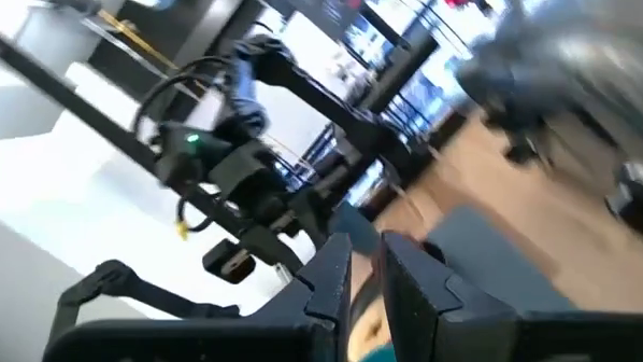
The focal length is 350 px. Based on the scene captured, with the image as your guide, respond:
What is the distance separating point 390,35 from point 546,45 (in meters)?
1.38

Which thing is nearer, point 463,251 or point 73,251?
point 463,251

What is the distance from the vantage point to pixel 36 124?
301.1 centimetres

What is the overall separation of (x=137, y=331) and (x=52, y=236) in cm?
338.3

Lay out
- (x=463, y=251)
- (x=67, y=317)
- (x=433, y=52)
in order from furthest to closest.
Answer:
(x=433, y=52), (x=67, y=317), (x=463, y=251)

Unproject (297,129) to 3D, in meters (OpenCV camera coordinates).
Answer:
(-0.215, -0.460, 3.171)

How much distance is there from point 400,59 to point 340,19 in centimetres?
29.9

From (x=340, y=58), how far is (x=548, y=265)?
2963mm

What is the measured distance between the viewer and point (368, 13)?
143.6 centimetres

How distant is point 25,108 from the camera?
9.361ft

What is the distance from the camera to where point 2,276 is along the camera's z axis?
2535 millimetres

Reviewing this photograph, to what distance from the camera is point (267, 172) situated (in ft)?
1.16

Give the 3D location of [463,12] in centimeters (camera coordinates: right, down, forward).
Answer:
(104.2, -122.9, 252.4)

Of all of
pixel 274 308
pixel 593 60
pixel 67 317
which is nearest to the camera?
pixel 274 308

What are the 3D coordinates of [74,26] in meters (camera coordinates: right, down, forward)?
(-1.989, -1.244, 2.861)

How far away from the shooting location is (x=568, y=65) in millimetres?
173

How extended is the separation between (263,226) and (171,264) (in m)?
3.00

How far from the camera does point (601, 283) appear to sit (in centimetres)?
26.4

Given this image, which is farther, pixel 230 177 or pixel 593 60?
pixel 230 177

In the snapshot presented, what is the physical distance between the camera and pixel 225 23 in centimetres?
302.3

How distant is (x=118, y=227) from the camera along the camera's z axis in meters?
2.94

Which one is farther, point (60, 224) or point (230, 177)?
point (60, 224)

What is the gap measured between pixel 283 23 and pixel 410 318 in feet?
10.80
